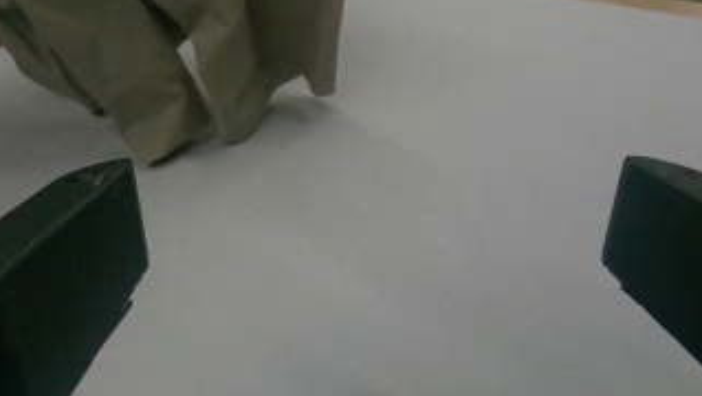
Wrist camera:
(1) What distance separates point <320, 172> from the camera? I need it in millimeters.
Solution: Approx. 236 mm
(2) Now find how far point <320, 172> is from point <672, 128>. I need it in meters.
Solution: Approx. 0.186 m
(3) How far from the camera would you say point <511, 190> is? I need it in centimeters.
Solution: Approx. 22.1 cm
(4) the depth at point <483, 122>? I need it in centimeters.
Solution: Approx. 26.5 cm
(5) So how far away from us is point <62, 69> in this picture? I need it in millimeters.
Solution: Approx. 219 mm
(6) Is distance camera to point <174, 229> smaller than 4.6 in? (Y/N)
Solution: N
